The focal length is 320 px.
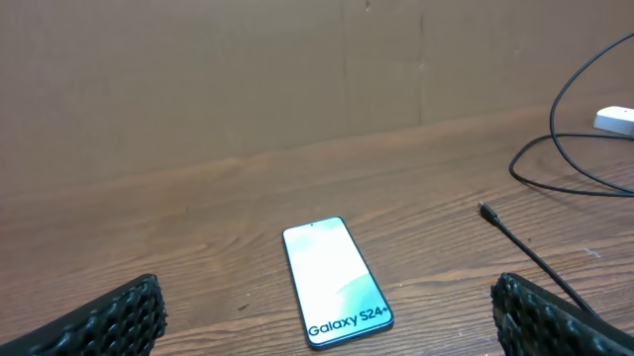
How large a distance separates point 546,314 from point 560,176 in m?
0.455

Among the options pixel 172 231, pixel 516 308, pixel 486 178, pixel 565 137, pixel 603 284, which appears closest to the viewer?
pixel 516 308

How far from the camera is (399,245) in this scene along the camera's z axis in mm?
354

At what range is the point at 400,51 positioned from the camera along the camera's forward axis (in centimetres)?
58.9

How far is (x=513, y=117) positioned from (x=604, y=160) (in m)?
0.199

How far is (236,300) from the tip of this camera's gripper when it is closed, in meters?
0.247

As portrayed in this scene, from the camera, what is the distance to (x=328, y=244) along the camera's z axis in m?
0.355

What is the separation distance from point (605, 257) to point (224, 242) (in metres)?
0.401

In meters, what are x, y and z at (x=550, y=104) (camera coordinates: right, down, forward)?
(0.486, -0.156, 0.668)

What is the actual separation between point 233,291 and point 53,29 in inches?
19.53

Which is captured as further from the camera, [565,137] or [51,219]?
[565,137]

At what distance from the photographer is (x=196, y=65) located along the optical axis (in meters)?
0.543

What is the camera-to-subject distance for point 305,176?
514 mm

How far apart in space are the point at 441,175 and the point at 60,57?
0.618 metres

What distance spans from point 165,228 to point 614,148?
2.179ft

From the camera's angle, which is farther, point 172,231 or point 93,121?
point 93,121

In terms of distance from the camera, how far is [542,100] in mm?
681

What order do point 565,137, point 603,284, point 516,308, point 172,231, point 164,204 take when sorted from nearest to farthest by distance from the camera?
point 516,308 → point 603,284 → point 172,231 → point 164,204 → point 565,137

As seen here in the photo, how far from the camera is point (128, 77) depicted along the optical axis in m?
0.533

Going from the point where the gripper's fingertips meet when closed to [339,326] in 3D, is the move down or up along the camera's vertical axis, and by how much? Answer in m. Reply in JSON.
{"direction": "down", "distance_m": 0.089}

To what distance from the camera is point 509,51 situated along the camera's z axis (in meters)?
0.623

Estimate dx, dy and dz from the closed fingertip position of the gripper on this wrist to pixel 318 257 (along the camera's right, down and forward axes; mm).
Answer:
(1, 50, 245)

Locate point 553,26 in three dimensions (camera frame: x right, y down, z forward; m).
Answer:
(0.454, -0.295, 0.615)

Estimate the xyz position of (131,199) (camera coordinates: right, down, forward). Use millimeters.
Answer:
(-300, 33, 514)

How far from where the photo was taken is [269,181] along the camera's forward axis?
1.687ft

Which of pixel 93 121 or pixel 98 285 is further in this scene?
pixel 93 121

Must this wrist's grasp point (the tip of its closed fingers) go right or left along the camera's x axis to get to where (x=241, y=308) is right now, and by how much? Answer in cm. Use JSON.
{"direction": "left", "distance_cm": 7.2}
